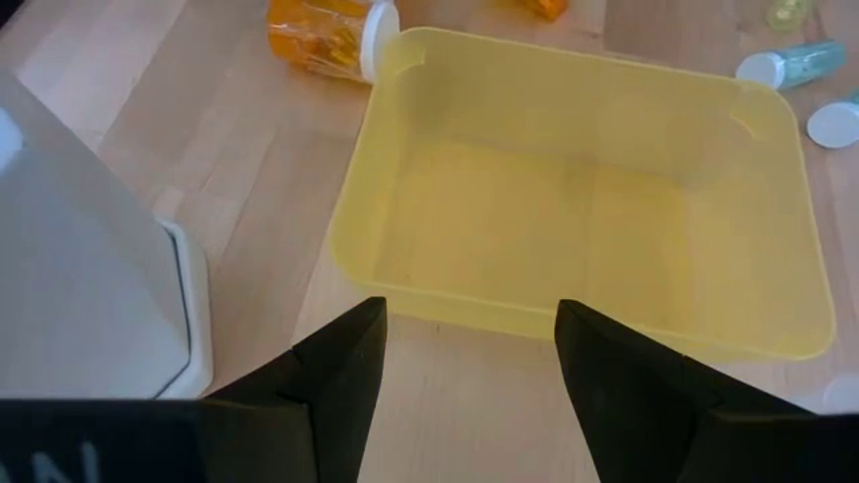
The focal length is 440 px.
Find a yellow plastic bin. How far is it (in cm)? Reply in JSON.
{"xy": [568, 175], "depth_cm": 25.4}
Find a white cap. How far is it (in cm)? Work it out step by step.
Location: (834, 122)
Edge pixels: (832, 103), (832, 148)
Span in pixels = 148 - 103 = 45 px
Real span ~ 2.6 cm
Distance = focal length * real span / span in pixels = 440 * 2.6 / 45 = 25.4 cm
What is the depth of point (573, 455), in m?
0.196
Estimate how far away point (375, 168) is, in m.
0.209
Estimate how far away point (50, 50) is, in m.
0.273
